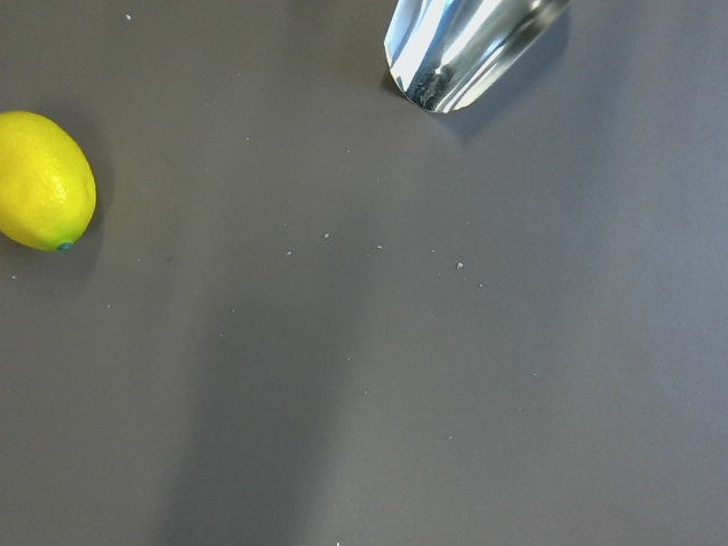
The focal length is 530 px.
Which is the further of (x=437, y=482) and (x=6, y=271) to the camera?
(x=6, y=271)

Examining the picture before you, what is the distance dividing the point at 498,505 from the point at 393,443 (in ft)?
0.243

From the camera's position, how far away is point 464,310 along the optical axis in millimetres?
336

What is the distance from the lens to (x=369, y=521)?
33.3 cm

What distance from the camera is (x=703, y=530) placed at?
0.319m

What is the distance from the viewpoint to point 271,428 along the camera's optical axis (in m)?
0.340

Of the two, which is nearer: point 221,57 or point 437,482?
point 437,482

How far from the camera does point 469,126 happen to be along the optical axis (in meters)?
0.342

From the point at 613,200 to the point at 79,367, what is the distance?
36.2cm

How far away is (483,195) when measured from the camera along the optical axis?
0.339 m

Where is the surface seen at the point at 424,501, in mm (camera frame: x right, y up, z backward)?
(38, -143, -331)

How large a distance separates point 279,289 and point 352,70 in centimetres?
15.2

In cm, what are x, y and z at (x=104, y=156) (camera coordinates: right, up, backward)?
(-17.5, 7.8, -35.7)

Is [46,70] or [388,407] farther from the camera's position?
[46,70]

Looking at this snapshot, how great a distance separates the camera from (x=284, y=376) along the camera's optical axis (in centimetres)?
34.1

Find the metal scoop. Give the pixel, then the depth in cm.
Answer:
(461, 49), 32.5 cm

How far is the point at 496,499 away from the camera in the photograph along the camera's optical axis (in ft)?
1.078

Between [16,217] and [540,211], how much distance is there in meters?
0.311
